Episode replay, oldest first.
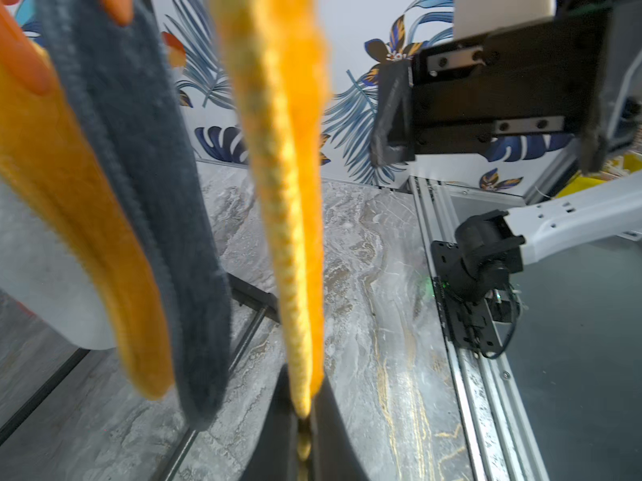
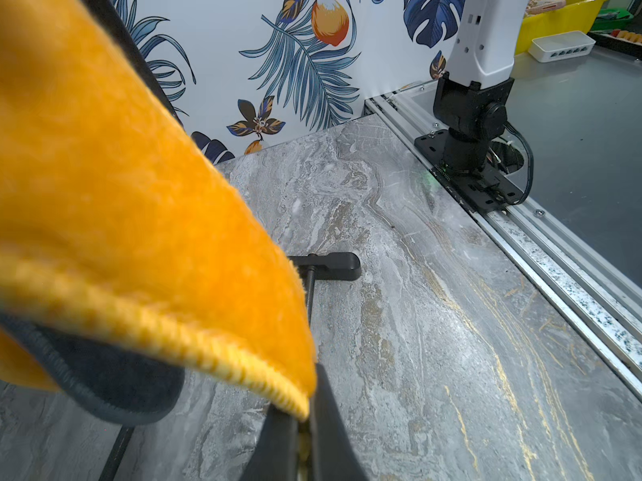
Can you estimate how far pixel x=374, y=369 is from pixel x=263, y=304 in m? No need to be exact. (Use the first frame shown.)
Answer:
0.19 metres
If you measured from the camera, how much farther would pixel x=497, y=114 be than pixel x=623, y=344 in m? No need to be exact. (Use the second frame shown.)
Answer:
0.07 metres
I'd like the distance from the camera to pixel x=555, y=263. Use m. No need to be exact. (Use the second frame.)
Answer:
0.36 metres
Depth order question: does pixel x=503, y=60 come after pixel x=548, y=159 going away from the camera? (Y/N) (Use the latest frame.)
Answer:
N
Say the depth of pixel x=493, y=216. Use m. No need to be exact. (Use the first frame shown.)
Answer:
0.41 metres
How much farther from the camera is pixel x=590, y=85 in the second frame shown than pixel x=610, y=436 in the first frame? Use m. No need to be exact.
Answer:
0.17 metres
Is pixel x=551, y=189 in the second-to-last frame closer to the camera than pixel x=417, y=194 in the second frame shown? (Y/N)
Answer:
N
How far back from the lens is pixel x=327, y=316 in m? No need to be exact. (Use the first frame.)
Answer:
0.44 metres
